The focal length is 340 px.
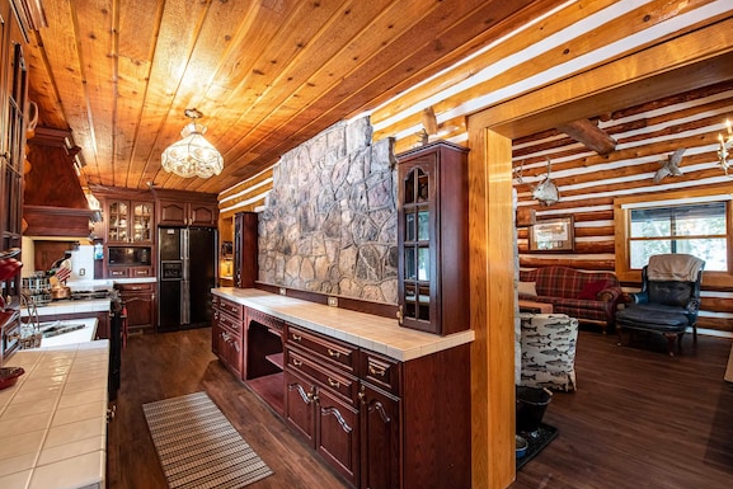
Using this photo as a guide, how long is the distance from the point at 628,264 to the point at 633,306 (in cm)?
124

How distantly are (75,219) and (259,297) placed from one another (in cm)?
181

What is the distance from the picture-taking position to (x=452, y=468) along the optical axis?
193cm

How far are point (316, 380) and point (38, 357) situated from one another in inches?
58.4

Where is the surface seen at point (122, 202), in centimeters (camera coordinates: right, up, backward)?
(-446, 76, -618)

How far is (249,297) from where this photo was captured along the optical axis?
3.81m

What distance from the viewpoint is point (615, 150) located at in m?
6.11

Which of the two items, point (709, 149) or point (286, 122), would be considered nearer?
point (286, 122)

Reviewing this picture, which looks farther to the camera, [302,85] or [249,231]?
[249,231]

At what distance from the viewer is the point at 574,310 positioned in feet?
19.6

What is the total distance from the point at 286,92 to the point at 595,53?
1975 mm

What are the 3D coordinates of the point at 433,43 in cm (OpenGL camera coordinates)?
(40, 119, -202)

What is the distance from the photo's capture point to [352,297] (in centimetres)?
293

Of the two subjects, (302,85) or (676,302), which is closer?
(302,85)

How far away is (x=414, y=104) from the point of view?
2.51 m

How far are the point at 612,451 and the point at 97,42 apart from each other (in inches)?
168

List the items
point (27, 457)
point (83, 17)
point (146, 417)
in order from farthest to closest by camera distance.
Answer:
point (146, 417), point (83, 17), point (27, 457)

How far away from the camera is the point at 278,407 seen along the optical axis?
2957mm

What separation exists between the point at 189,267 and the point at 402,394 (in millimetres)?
5735

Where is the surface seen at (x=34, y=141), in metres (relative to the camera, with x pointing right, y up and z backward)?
(-2.99, 0.93, -3.05)

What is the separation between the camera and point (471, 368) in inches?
81.0

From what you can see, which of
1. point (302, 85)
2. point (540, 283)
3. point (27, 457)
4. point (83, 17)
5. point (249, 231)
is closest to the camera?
point (27, 457)

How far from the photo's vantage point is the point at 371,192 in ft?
9.10
